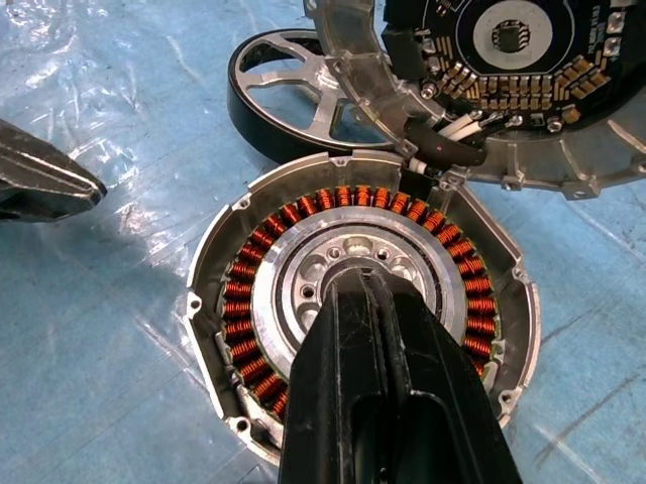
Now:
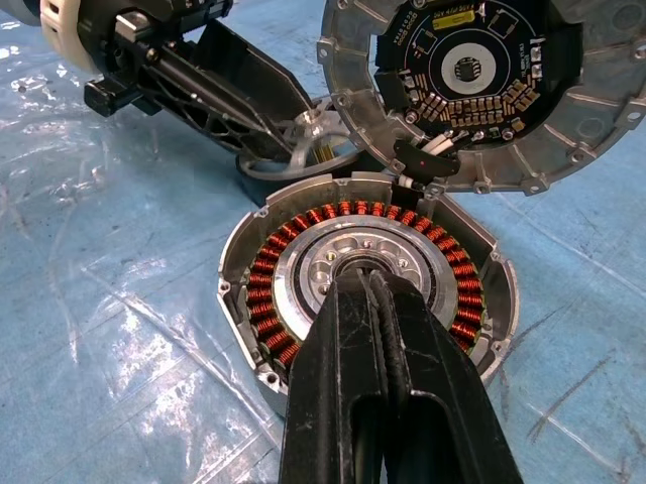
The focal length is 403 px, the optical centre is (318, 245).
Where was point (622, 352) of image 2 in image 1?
out of view
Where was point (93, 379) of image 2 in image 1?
[72, 379]
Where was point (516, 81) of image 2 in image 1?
[578, 58]
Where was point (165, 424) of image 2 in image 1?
[147, 432]
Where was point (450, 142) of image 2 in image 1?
[477, 126]
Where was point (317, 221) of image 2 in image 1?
[309, 213]
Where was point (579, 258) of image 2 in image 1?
[619, 248]
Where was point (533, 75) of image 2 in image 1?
[605, 51]
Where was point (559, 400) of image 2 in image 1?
[573, 424]
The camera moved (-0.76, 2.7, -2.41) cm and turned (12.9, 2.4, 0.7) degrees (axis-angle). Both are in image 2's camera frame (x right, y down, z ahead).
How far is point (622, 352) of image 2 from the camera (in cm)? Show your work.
Match in image 1: out of view, so can't triangulate
Depth by eye ≈ 14.2 cm
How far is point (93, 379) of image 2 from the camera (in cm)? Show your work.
Match in image 1: (72, 379)
Lens distortion: small
With the camera's turn undone = (72, 379) rotated by (-12.9, -2.4, -0.7) degrees = (21, 500)
Parallax in y = 500 - 379 = 121 px
Pixels from centre = 500 - 245 = 255 px
Depth = (focal length · move down - pixels from centre · move ahead) / parallax = (403 · 2.7 - 255 · (-2.41)) / 121 = (1088.1 - (-614.55)) / 121 = 1702.65 / 121 = 14.1 cm
